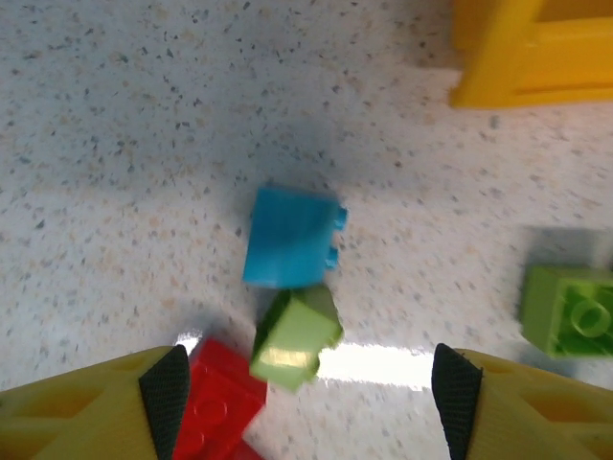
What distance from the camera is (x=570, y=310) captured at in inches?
5.60

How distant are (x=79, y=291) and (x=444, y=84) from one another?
0.17 meters

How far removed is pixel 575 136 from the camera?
0.489 feet

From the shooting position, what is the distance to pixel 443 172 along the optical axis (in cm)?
15.0

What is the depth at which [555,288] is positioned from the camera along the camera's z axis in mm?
140

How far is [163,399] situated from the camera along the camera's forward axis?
0.253 feet

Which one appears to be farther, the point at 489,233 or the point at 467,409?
the point at 489,233

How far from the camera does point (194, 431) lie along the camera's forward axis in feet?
0.47

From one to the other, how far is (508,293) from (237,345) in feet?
0.39

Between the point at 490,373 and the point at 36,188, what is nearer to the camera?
the point at 490,373

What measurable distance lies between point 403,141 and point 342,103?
0.03m

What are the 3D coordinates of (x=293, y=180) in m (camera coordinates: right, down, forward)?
(-0.005, -0.019, 0.149)

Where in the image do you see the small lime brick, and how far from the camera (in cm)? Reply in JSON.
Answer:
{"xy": [294, 337], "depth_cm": 12.8}

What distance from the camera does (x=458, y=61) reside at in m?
0.14

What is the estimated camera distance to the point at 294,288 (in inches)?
5.33

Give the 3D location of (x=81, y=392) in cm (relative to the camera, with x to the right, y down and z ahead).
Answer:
(-4.2, 3.0, 6.8)

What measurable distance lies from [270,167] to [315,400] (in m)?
0.10

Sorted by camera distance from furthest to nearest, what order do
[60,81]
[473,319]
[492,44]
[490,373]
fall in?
[473,319] → [60,81] → [492,44] → [490,373]
